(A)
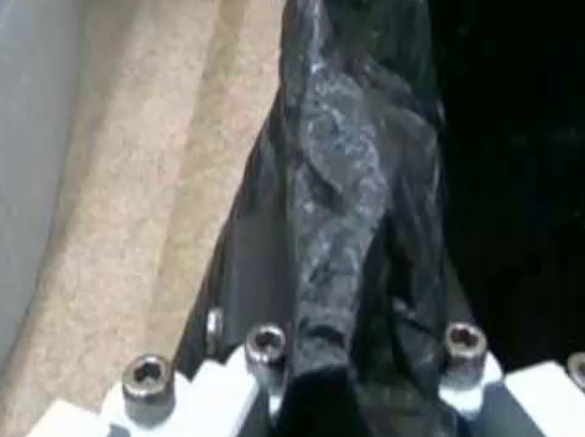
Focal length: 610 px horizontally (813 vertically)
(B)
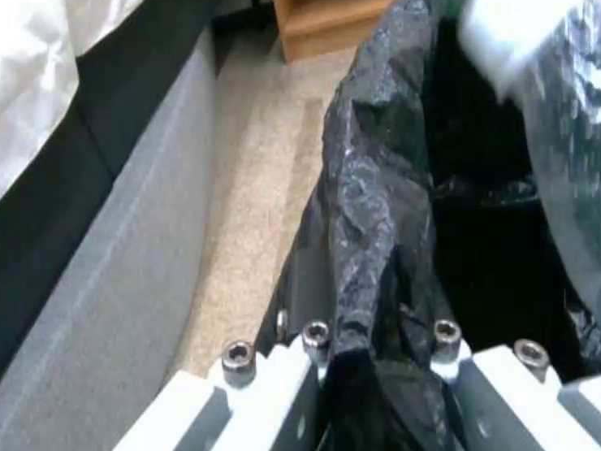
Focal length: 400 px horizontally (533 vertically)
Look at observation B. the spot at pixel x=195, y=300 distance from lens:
631 mm.
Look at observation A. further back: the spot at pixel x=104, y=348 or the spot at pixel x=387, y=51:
The spot at pixel x=104, y=348.
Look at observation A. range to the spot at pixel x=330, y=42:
127 mm.
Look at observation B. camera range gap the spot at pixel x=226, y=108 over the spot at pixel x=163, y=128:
412 mm.
